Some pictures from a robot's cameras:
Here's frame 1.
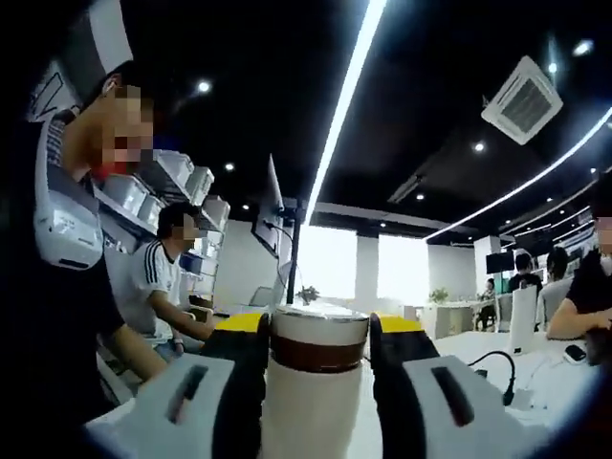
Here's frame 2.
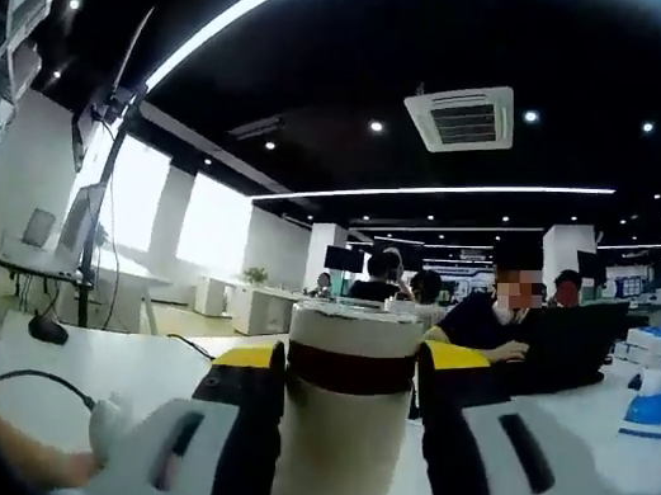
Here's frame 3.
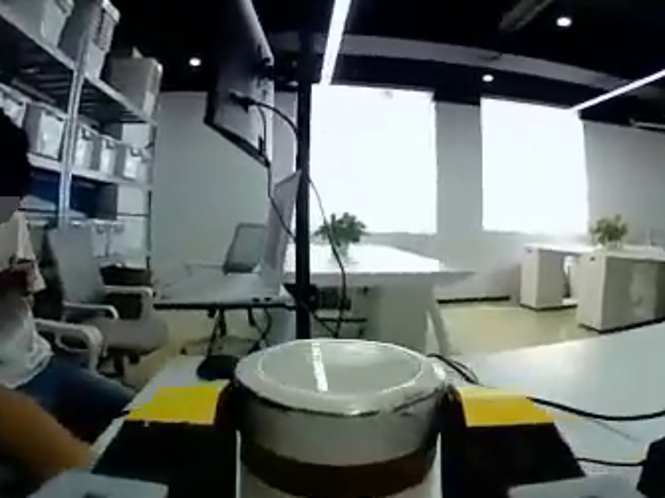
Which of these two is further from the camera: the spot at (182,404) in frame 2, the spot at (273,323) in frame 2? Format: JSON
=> {"value": "spot at (273,323) in frame 2"}
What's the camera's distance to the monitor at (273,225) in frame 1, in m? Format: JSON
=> {"value_m": 0.86}
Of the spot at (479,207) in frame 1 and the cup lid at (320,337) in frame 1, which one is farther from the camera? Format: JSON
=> {"value": "spot at (479,207) in frame 1"}
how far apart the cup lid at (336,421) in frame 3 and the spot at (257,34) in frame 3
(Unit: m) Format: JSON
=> {"value_m": 0.93}
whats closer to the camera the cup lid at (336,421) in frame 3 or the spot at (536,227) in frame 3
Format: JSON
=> {"value": "cup lid at (336,421) in frame 3"}
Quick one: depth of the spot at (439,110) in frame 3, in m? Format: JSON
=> {"value_m": 4.88}
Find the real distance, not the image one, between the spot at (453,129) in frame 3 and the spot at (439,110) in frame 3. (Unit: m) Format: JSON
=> {"value_m": 0.30}
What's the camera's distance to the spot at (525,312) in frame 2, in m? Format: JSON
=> {"value_m": 0.81}
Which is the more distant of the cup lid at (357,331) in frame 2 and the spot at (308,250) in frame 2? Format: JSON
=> {"value": "spot at (308,250) in frame 2"}
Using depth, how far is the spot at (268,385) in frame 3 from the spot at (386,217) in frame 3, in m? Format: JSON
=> {"value_m": 4.69}
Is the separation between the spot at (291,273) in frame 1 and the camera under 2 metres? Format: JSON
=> {"value": true}
